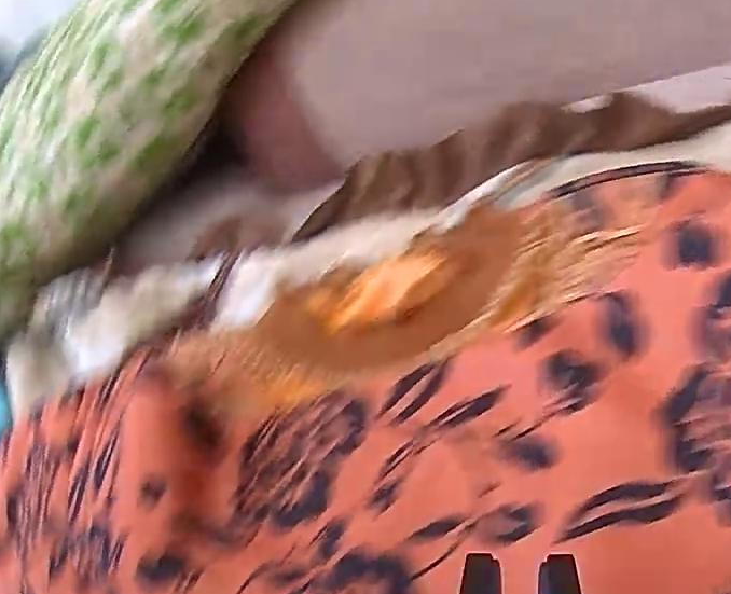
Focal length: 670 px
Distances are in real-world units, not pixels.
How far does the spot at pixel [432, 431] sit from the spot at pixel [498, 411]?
2.5 centimeters
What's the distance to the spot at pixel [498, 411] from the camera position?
20.5 centimeters
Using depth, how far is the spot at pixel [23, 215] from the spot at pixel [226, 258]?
23.2 centimeters
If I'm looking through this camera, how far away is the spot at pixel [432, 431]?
21.7 centimeters
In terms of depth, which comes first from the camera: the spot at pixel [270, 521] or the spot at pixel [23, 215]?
the spot at pixel [270, 521]
